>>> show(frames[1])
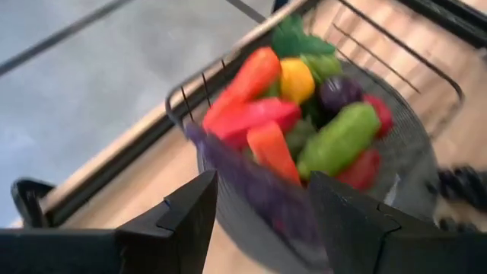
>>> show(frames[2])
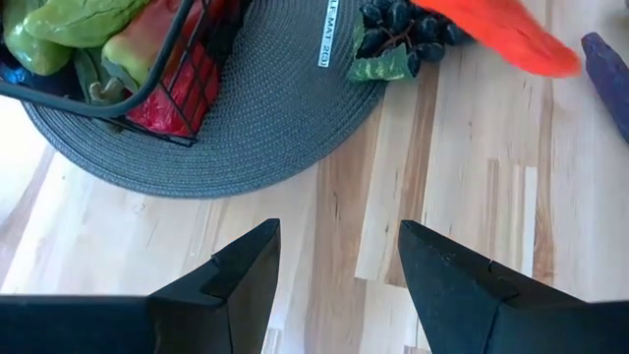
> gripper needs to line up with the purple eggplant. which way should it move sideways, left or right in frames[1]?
Right.
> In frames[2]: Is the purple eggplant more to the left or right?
Right.
